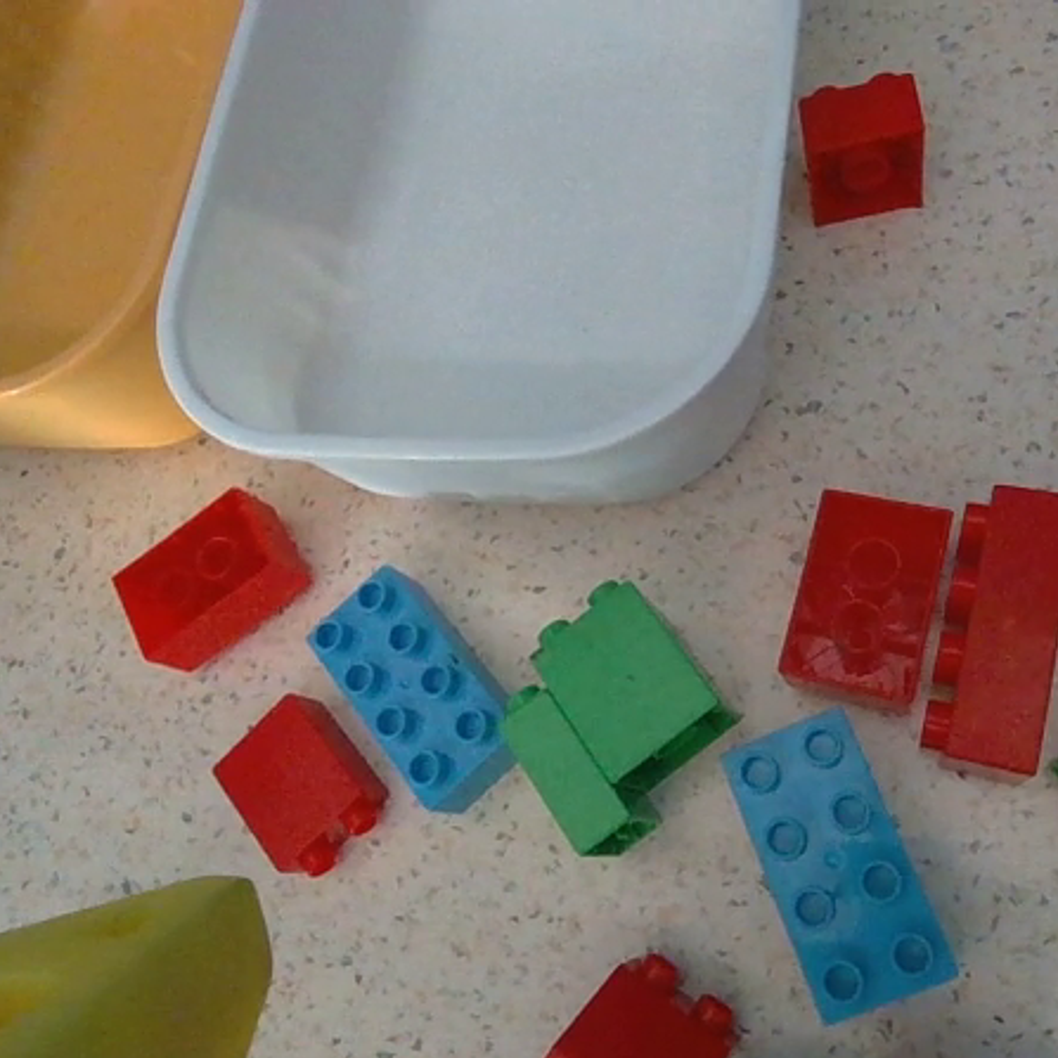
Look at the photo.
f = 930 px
The true width of the blue brick is 3.2 centimeters.
The object referred to as the blue brick is roughly 6.3 centimeters long.
Of the pair the blue brick and the white tub, the one farther out is the white tub.
